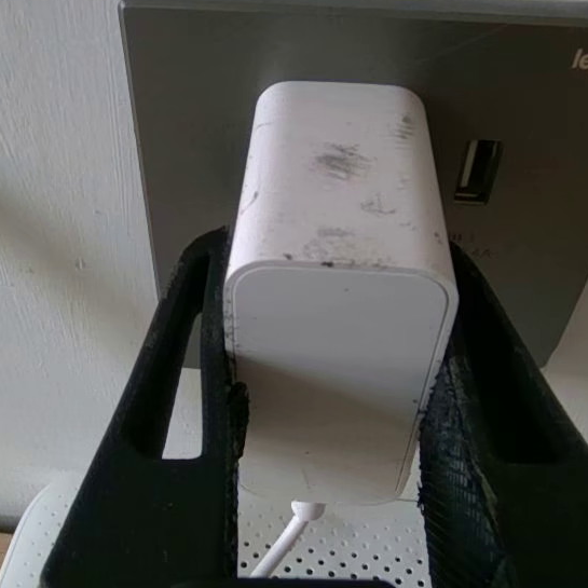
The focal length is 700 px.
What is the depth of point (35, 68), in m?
0.143
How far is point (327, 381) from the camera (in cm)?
10.6
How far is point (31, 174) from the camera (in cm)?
16.2
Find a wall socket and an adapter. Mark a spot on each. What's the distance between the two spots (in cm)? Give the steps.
Wall socket: at (488, 74), depth ≈ 12.2 cm
Adapter: at (339, 289), depth ≈ 9.4 cm
Difference across the image ≈ 4.7 cm
Depth difference = 12.2 - 9.4 = 2.8 cm
Distance = sqrt(difference across the image^2 + depth difference^2) = sqrt(4.7^2 + 2.8^2) = 5.5 cm
